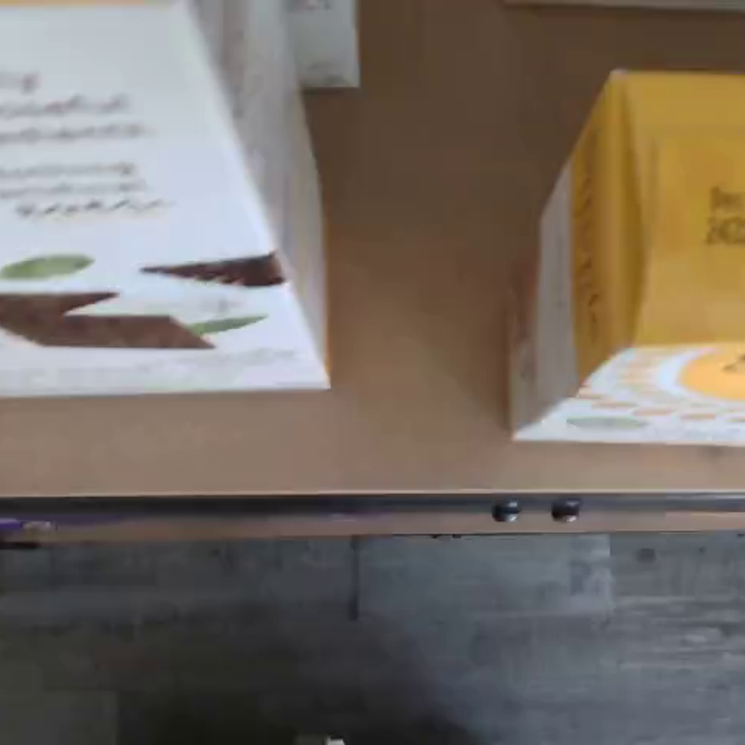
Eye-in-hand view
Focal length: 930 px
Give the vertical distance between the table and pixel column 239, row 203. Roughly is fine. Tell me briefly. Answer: Its height is 15 cm.
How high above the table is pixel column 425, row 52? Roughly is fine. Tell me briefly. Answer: Its height is 0 cm.
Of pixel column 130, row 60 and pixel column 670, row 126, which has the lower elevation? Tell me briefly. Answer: It's pixel column 670, row 126.
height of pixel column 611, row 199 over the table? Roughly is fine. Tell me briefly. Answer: Its height is 13 cm.
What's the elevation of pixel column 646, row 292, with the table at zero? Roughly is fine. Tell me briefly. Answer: Its height is 13 cm.
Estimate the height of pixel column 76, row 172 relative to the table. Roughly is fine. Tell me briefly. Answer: Its height is 16 cm.
